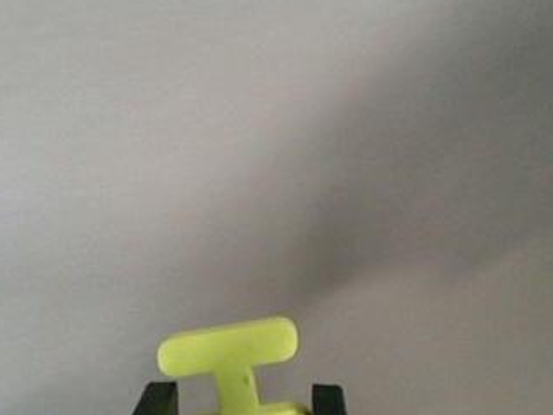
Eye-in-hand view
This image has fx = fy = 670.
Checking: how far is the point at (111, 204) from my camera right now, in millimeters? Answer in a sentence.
From the viewpoint of this photo, the point at (111, 204) is 202 mm away.

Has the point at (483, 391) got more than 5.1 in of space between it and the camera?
yes

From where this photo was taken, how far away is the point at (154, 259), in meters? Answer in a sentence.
From the viewpoint of this photo, the point at (154, 259) is 0.206 m away.

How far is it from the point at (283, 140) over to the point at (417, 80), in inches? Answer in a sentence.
The actual distance between the point at (283, 140) and the point at (417, 80) is close to 1.7 in.

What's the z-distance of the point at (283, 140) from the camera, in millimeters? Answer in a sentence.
The range from the camera to the point at (283, 140) is 199 mm.

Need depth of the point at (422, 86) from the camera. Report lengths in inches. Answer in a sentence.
The point at (422, 86) appears at a camera distance of 7.8 in.

